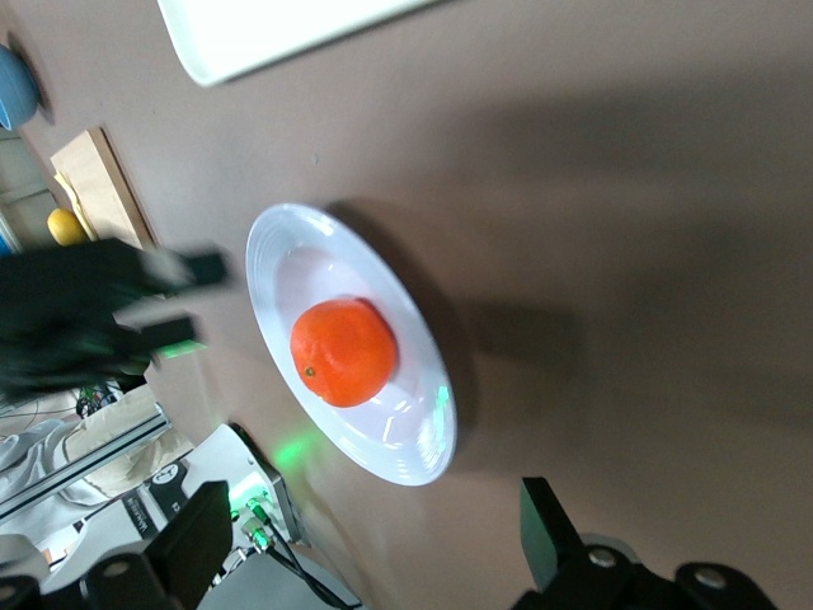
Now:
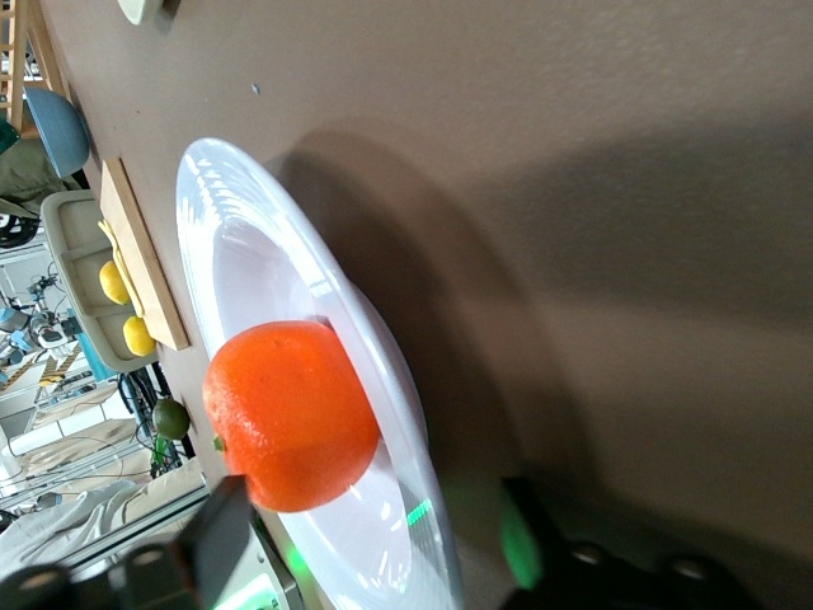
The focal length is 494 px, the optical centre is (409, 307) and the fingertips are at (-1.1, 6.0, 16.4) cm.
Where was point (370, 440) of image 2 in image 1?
[394, 367]
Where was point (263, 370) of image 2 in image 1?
[336, 331]
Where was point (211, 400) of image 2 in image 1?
[304, 347]
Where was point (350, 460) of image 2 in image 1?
[380, 380]
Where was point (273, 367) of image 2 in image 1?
[342, 330]
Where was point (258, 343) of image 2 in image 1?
[331, 316]
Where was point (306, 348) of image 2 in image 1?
[359, 320]
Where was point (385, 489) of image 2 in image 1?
[399, 394]
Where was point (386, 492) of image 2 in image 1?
[400, 395]
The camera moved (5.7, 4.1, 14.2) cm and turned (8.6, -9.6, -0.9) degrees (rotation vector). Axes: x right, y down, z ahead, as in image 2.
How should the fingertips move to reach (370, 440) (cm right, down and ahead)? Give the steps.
In image 1: (394, 367)
Lens distortion: small
With the camera's turn undone = (394, 367) rotated by (-8.6, 9.6, 0.9) degrees = (477, 446)
Disparity in x = 477 - 370 = 107 px
Pixels from centre = 477 - 409 = 68 px
Depth = (focal length · move right - pixels from centre · move ahead) / disparity = (494 · 5.7 - 68 · 14.2) / 107 = (2815.8 - 965.6) / 107 = 1850.2 / 107 = 17.3 cm
Right of the camera = (x - centre x) · depth / focal length = (370 - 409) · 17.3 / 494 = -1.4 cm
Down from the camera = (y - centre y) · depth / focal length = (440 - 307) · 17.3 / 494 = 4.7 cm
From the fingertips = (right, down, depth) - fingertips = (-1.4, 4.7, 17.3) - (-1.1, 6.0, 16.4) = (-0.3, -1.3, 0.9) cm
If I closed now, would that point be between the fingertips? maybe
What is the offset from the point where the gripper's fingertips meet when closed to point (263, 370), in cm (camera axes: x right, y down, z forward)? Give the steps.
In image 1: (336, 331)
Lens distortion: small
With the camera's turn undone = (336, 331) rotated by (-8.6, 9.6, 0.9) degrees = (418, 405)
Disparity in x = 418 - 263 = 155 px
Pixels from centre = 418 - 409 = 9 px
Depth = (focal length · move right - pixels from centre · move ahead) / disparity = (494 · 5.7 - 9 · 14.2) / 155 = (2815.8 - 127.8) / 155 = 2688 / 155 = 17.3 cm
Right of the camera = (x - centre x) · depth / focal length = (263 - 409) · 17.3 / 494 = -5.1 cm
Down from the camera = (y - centre y) · depth / focal length = (370 - 307) · 17.3 / 494 = 2.2 cm
From the fingertips = (right, down, depth) - fingertips = (-5.1, 2.2, 17.3) - (-1.1, 6.0, 16.4) = (-4.0, -3.8, 0.9) cm
If I closed now, would that point be between the fingertips? no
